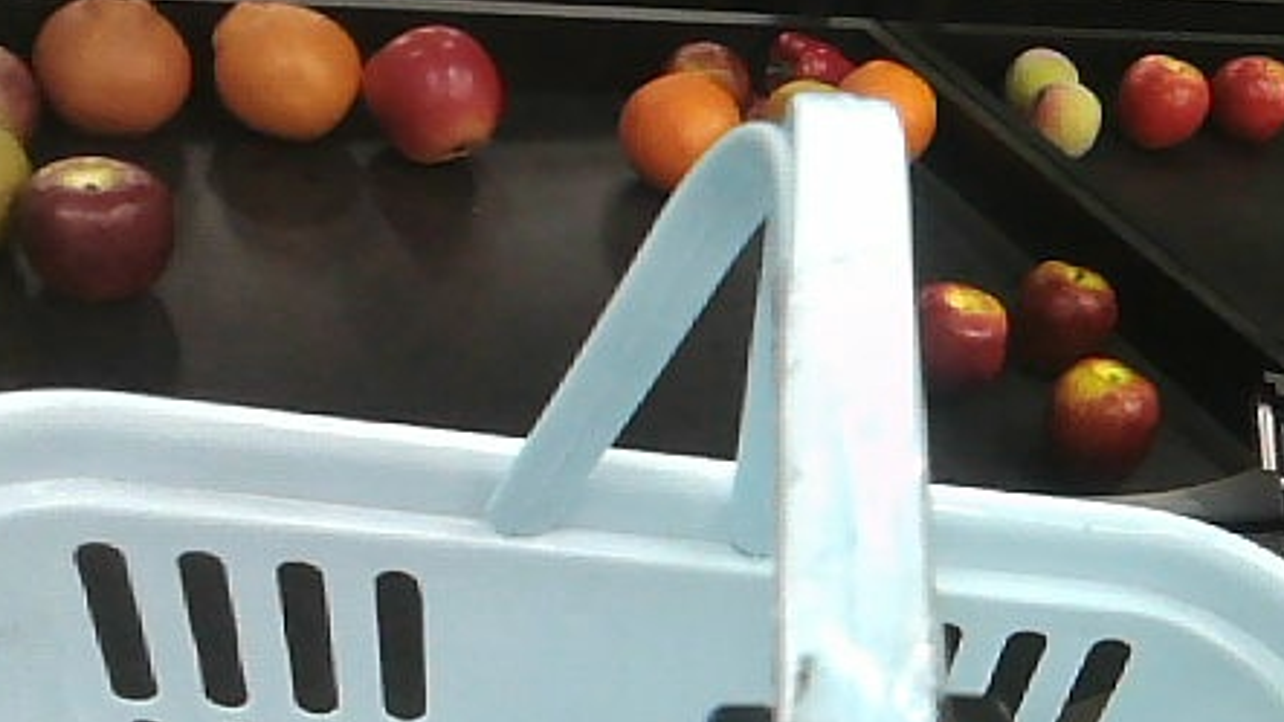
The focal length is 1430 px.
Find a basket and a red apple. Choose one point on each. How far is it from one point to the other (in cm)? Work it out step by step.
Basket: pixel (331, 694), depth ≈ 27.8 cm
Red apple: pixel (94, 221), depth ≈ 79.5 cm
Offset across the image ≈ 35.9 cm
Depth offset = 79.5 − 27.8 = 51.7 cm
Distance = √(offset across the image² + depth offset²) = √(35.9² + 51.7²) = 62.9 cm
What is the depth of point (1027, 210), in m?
1.204
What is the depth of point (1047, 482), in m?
0.935
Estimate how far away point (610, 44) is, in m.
1.211
